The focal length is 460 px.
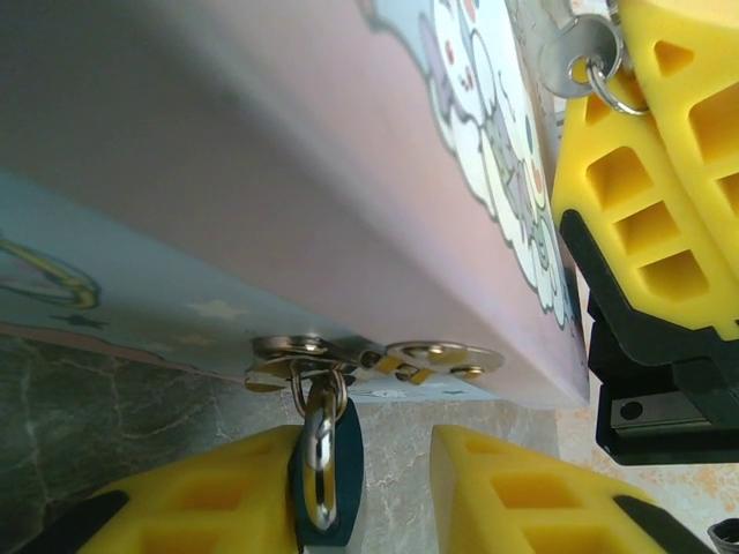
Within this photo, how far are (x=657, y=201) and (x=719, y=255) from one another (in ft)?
0.048

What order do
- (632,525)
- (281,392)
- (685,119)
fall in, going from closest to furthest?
1. (632,525)
2. (685,119)
3. (281,392)

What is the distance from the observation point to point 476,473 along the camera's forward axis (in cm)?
7.0

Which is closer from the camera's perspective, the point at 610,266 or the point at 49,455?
the point at 49,455

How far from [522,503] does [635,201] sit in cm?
6.1

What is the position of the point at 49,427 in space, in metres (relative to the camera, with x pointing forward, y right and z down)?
(0.074, -0.052, 0.025)

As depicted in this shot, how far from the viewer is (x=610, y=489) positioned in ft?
0.212

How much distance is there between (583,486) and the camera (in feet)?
0.216

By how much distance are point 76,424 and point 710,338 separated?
120 millimetres

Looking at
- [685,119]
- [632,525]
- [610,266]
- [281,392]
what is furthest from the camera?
[281,392]

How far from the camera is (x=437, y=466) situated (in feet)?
0.282

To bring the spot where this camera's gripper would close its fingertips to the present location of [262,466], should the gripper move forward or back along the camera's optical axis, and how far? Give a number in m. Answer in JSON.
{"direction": "back", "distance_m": 0.022}

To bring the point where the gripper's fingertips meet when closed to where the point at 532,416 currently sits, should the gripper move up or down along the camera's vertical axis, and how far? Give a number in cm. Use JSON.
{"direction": "down", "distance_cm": 9.4}

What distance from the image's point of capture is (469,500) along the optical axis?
6.3cm

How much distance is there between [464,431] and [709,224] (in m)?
0.059

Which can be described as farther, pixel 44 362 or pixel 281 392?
pixel 281 392

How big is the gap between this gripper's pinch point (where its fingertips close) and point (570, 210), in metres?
0.066

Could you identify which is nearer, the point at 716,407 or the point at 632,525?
the point at 632,525

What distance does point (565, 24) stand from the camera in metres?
0.082

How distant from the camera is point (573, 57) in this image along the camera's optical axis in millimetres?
84

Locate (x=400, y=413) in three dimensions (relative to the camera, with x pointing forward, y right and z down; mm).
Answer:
(185, 15, 55)

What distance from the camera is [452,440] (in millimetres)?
82

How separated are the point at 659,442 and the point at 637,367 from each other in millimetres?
21

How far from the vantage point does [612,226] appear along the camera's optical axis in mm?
95

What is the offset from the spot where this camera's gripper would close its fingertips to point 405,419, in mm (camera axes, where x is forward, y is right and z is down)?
(96, 16, 24)

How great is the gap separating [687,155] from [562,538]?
67 mm

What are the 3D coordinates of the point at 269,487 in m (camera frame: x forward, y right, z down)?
(0.066, -0.014, 0.030)
